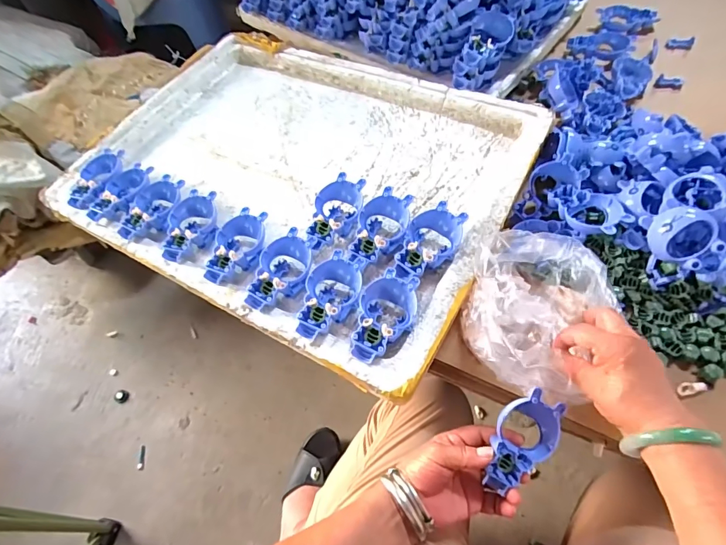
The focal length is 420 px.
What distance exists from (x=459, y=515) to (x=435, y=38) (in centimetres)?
64.2

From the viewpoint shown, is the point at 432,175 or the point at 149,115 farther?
the point at 149,115

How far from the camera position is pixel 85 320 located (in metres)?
1.067

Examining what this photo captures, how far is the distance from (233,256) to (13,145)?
0.681 metres

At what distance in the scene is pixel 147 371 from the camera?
0.981 meters

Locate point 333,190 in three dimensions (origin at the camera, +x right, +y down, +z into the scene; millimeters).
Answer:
(-37, -103, 521)

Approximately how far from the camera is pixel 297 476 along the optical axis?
0.781m

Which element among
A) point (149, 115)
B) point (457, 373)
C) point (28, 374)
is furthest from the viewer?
point (28, 374)

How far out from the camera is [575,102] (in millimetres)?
632

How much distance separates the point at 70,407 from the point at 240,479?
0.447 m

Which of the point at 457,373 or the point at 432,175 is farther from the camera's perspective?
the point at 432,175

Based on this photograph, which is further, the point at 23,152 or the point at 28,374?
the point at 28,374

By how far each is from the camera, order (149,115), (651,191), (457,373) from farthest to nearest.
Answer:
(149,115), (651,191), (457,373)

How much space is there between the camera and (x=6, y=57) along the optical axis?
89.6 cm

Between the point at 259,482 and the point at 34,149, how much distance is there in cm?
81.4

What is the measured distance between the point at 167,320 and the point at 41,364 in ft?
1.087

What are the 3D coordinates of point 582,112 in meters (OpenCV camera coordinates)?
(0.324, -0.236, 0.616)

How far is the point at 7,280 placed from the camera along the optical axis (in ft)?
3.709

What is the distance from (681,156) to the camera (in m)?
0.498

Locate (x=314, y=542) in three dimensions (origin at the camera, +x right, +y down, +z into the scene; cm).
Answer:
(-4.0, 22.4, 34.7)

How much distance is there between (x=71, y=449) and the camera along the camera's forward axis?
0.893 m

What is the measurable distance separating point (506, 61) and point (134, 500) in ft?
3.517

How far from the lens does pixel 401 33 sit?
0.662m
